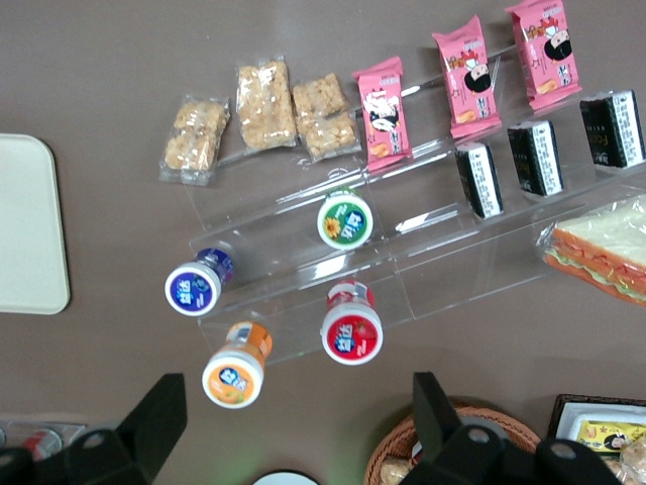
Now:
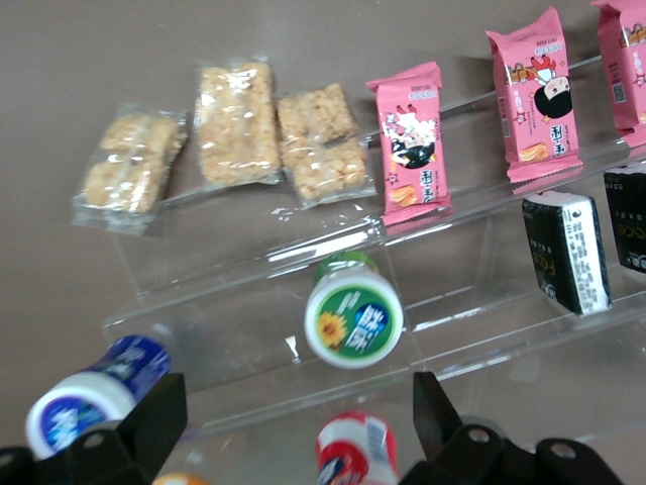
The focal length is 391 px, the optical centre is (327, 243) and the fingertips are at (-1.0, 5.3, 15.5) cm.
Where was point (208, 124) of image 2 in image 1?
[245, 107]
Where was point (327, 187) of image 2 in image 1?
[328, 147]
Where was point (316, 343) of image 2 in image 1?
[324, 236]
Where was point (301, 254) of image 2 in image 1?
[313, 193]
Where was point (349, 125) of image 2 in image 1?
[342, 103]
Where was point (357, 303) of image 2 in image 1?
[346, 211]
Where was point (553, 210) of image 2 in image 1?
[465, 154]
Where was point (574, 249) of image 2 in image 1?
[477, 177]
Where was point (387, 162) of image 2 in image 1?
[367, 128]
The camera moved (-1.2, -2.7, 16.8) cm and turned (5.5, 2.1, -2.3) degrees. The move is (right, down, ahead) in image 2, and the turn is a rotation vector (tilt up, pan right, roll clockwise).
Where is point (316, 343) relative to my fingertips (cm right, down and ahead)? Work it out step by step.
In image 1: (324, 236)
Lens distortion: small
Without the rotation = (324, 236) rotated by (-5.5, -2.1, 2.3) degrees = (309, 273)
Shift in y = 273 - 343 = -70 px
Pixels from centre = 273 - 243 = 30 px
Depth = (focal length * move down - pixels from centre * move ahead) / shift = (391 * (-2.7) - 30 * 16.8) / (-70) = (-1055.7 - 504) / (-70) = -1559.7 / (-70) = 22.3 cm
Right of the camera = (x - centre x) * depth / focal length = (316 - 327) * 22.3 / 391 = -0.6 cm
Down from the camera = (y - centre y) * depth / focal length = (343 - 243) * 22.3 / 391 = 5.7 cm
From the fingertips = (right, down, depth) - fingertips = (-0.6, 5.7, 22.3) - (-1.0, 5.3, 15.5) = (0.4, 0.4, 6.8) cm
Is that point where the fingertips would close? no
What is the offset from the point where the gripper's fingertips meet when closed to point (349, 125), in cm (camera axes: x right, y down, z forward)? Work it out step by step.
In image 1: (342, 103)
Lens distortion: small, but the point shifts too little to triangulate reliably
Depth ~ 33.4 cm
Right of the camera = (x - centre x) * depth / focal length = (349 - 327) * 33.4 / 391 = 1.9 cm
Down from the camera = (y - centre y) * depth / focal length = (125 - 243) * 33.4 / 391 = -10.1 cm
From the fingertips = (right, down, depth) - fingertips = (1.9, -10.1, 33.4) - (-1.0, 5.3, 15.5) = (2.9, -15.4, 17.9) cm
Is that point where the fingertips would close? no
